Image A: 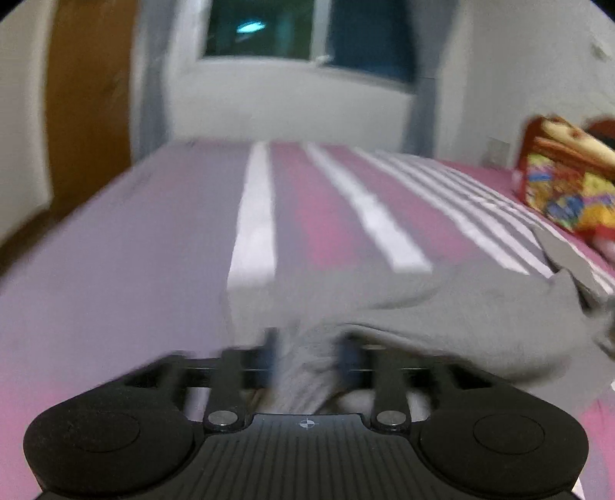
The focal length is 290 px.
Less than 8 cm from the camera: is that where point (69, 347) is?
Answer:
No
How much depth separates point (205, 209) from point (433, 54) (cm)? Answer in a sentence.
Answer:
My estimate is 108.1 cm.
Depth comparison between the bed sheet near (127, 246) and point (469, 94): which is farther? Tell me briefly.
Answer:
Point (469, 94).
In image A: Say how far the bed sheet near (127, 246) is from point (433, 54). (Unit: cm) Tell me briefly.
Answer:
Looks like 225.3 cm.
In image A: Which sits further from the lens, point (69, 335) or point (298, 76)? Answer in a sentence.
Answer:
It would be point (298, 76).
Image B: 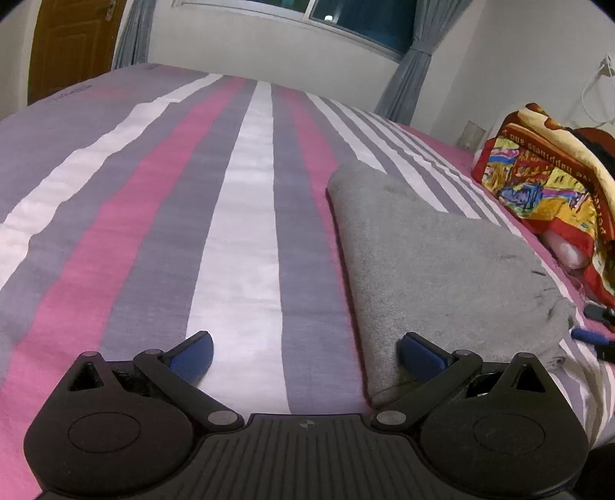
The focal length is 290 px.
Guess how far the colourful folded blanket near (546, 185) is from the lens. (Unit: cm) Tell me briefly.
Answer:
About 62.8 cm.
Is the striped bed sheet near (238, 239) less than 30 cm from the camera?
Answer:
Yes
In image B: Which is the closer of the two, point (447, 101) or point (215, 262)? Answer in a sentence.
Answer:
That would be point (215, 262).
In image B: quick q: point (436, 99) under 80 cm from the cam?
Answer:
No
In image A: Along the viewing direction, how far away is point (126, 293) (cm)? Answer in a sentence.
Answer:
That's 26.4 cm.
